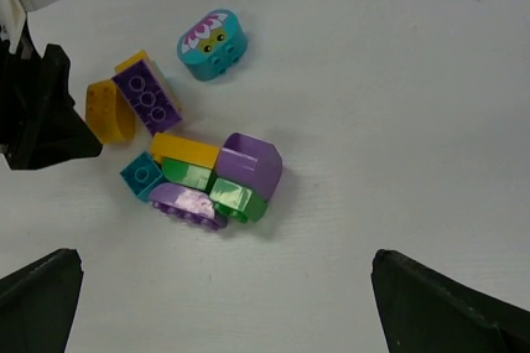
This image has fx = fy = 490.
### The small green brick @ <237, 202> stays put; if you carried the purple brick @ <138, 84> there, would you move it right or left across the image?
right

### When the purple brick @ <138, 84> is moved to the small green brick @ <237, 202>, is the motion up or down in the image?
down

